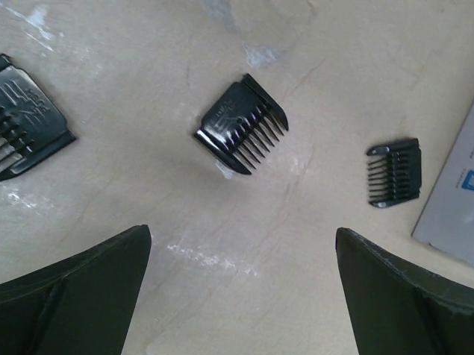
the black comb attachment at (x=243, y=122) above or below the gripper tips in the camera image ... above
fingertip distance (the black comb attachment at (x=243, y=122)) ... 7.4cm
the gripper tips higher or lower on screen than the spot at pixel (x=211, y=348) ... higher
